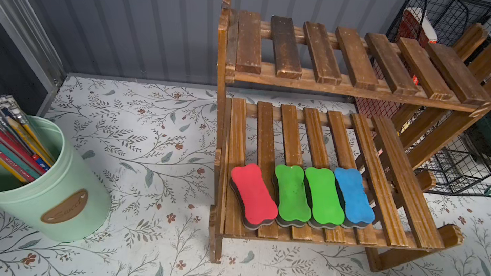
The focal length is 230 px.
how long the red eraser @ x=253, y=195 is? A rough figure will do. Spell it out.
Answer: three inches
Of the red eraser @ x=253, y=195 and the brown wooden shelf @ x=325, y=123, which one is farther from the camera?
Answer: the brown wooden shelf
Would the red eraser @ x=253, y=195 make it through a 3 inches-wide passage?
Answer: yes
